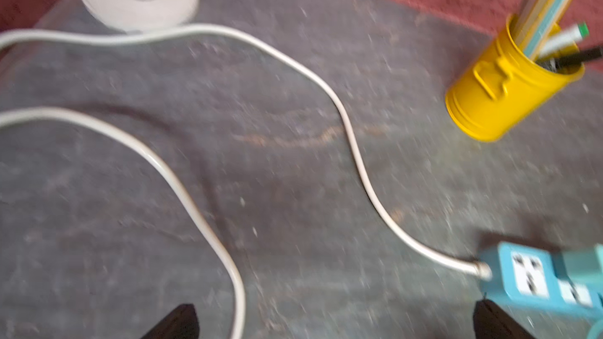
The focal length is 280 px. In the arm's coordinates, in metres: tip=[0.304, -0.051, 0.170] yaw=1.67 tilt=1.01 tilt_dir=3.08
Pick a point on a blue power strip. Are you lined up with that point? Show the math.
Blue power strip: at (526, 284)
Where the gripper would land if lowered vertically: (287, 323)
Error right in the picture ≈ 0.218 m
Error up in the picture ≈ 0.029 m
Picture right, in the arm's axes = (cos(yaw), sin(yaw)) = (cos(1.67), sin(1.67)) = (-0.099, 0.995)
Picture up, in the arm's axes = (-sin(yaw), cos(yaw)) = (-0.995, -0.099)
Move = error right × picture right + error up × picture up = 0.218 × (-0.099, 0.995) + 0.029 × (-0.995, -0.099) = (-0.050, 0.214) m
Goal = tip + move = (0.304, -0.051) + (-0.050, 0.214) = (0.254, 0.163) m
Length of the move = √((-0.050)² + 0.214²) = 0.220 m
Lined up (within 0.02 m)? 0.220 ≥ 0.02, so no
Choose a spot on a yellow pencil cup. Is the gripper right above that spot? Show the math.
Yellow pencil cup: at (504, 87)
Where the gripper would land if lowered vertically: (287, 323)
Error right in the picture ≈ 0.207 m
Error up in the picture ≈ 0.206 m
Picture right, in the arm's axes = (cos(yaw), sin(yaw)) = (cos(1.67), sin(1.67)) = (-0.099, 0.995)
Picture up, in the arm's axes = (-sin(yaw), cos(yaw)) = (-0.995, -0.099)
Move = error right × picture right + error up × picture up = 0.207 × (-0.099, 0.995) + 0.206 × (-0.995, -0.099) = (-0.225, 0.186) m
Goal = tip + move = (0.304, -0.051) + (-0.225, 0.186) = (0.079, 0.135) m
Length of the move = √((-0.225)² + 0.186²) = 0.292 m
Lined up (within 0.02 m)? 0.292 ≥ 0.02, so no
